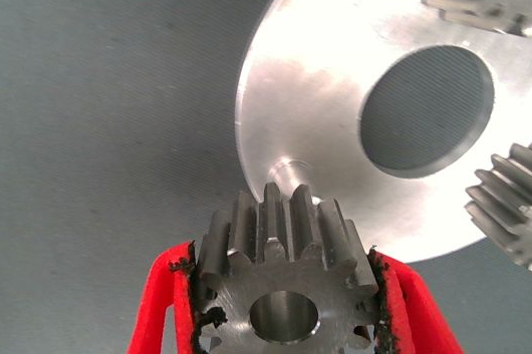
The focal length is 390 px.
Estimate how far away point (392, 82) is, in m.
0.14
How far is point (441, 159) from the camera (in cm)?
16.1
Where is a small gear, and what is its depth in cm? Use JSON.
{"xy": [512, 207], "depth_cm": 14.1}
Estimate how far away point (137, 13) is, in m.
0.13
